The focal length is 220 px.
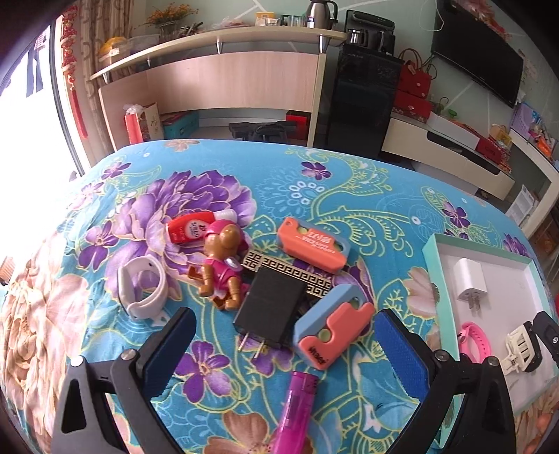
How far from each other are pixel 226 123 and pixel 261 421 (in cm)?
173.2

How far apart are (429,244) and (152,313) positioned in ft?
0.943

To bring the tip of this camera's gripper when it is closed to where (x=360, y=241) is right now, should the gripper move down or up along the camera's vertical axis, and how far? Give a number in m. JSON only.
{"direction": "up", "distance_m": 0.040}

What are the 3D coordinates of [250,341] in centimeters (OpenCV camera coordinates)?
(-2.6, 7.3, 15.4)

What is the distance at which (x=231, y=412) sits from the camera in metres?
0.115

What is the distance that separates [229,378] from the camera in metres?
0.132

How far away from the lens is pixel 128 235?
0.676ft

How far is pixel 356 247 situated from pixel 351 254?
1.2cm

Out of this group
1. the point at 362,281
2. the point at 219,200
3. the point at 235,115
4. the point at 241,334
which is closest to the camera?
the point at 241,334

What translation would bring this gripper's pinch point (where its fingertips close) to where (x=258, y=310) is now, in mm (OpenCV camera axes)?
(-18, 11, 15)

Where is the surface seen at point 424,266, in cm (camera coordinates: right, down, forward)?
(16.3, 2.4, 20.9)

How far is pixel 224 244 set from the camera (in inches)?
6.71

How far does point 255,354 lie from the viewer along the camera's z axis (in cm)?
14.7

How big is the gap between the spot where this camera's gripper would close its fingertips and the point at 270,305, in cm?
2.2

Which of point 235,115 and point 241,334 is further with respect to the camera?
point 235,115

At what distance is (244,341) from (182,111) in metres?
1.625

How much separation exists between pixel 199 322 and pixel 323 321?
0.098 meters

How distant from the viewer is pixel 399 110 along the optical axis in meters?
1.014

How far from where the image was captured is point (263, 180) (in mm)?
275

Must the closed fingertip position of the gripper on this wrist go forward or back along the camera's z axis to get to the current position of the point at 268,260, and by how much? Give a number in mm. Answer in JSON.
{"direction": "forward", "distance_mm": 57}

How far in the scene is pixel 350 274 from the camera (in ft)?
0.659

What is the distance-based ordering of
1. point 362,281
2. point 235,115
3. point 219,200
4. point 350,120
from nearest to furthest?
point 362,281, point 219,200, point 350,120, point 235,115

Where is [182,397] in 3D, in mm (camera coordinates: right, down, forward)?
(-74, 111, 116)

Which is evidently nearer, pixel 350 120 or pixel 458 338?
pixel 458 338

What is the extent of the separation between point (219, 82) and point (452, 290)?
1494mm

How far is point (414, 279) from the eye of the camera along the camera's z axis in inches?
7.73

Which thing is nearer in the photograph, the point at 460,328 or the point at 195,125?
the point at 460,328
